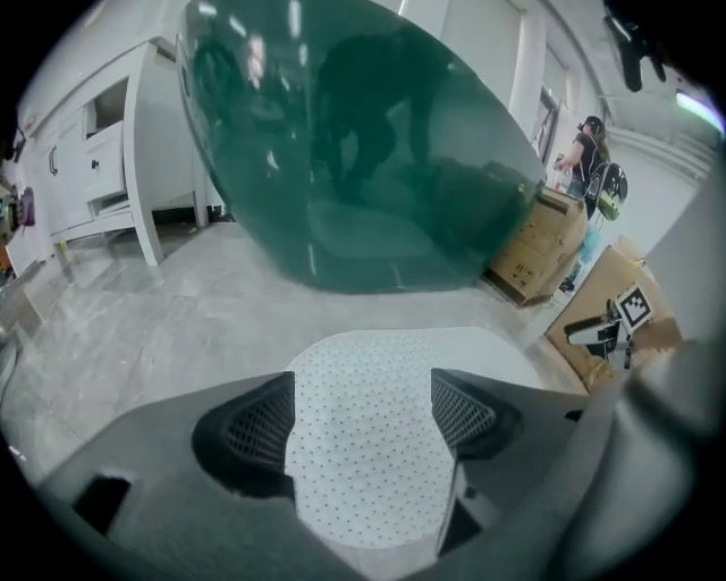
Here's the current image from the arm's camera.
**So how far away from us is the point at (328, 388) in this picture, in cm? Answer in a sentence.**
It's roughly 25.6 cm from the lens.

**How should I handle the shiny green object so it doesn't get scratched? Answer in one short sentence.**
Grip it gently and lift it clear of the floor instead of dragging it.

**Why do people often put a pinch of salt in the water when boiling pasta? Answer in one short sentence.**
The salt seasons the pasta as it cooks.

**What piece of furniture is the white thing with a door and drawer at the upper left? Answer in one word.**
Cabinet

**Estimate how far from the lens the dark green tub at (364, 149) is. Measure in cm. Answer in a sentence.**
The dark green tub at (364, 149) sits about 22.3 cm away.

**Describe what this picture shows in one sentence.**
A wide-angle view past two gripper fingers shows a large, shiny green object over a grey floor, with a white cabinet on the left and a person and cardboard boxes on the right.

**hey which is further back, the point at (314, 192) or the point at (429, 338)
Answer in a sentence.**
The point at (429, 338) is the farther one.

